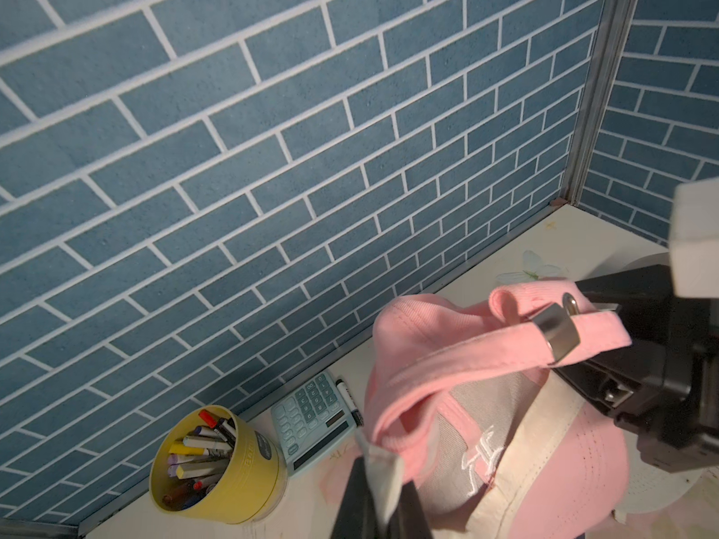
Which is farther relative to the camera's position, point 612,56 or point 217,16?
point 612,56

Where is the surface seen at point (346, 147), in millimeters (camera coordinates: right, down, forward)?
(-16, -151, 415)

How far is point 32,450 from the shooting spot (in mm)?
385

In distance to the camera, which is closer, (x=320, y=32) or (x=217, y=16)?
(x=217, y=16)

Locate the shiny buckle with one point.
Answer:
(555, 337)

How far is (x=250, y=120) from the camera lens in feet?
1.12

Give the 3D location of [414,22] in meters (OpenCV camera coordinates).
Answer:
(0.069, -0.281, 0.385)

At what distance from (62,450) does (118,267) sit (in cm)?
27.1

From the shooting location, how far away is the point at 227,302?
43.1 cm

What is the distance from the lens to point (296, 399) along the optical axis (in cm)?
53.8

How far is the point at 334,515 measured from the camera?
1.338 feet

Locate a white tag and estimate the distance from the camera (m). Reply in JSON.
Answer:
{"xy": [383, 466], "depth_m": 0.077}

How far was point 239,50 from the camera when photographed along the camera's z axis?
311 millimetres

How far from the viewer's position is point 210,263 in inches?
15.43

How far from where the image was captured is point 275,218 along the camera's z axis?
410 millimetres

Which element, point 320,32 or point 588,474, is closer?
point 588,474

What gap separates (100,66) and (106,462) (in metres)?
0.49

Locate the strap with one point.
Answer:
[467, 359]

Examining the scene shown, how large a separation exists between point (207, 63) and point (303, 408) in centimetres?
46.3

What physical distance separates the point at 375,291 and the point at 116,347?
392 mm
